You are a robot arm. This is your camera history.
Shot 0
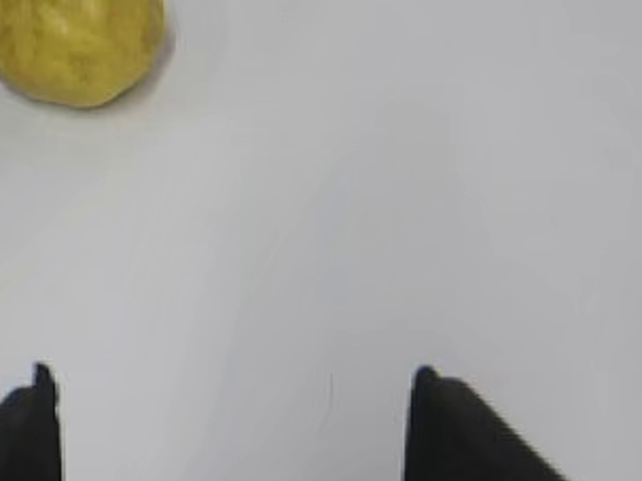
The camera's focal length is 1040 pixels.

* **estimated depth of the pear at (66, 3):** 380 mm.
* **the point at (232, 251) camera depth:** 394 mm.
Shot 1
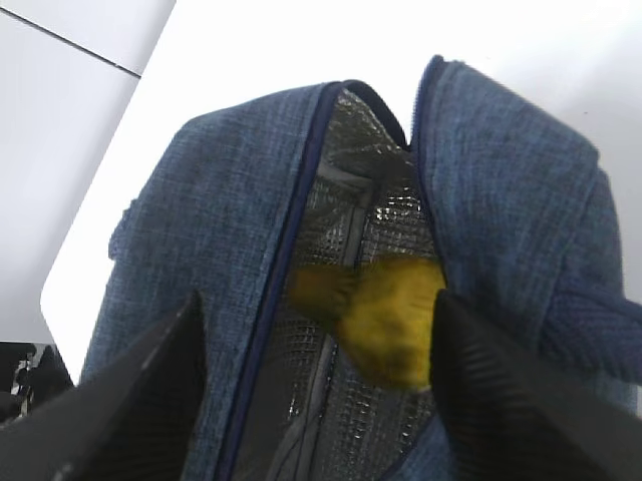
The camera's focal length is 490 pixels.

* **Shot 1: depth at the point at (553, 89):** 288 mm.
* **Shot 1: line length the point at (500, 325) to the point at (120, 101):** 675 mm.
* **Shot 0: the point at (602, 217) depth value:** 422 mm.
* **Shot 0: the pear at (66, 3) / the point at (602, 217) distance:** 224 mm.
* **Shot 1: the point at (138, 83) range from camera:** 665 mm.
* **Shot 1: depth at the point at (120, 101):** 677 mm.
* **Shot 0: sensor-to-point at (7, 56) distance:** 392 mm.
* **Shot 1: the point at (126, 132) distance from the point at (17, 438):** 647 mm.
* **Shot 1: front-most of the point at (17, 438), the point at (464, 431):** The point at (17, 438).
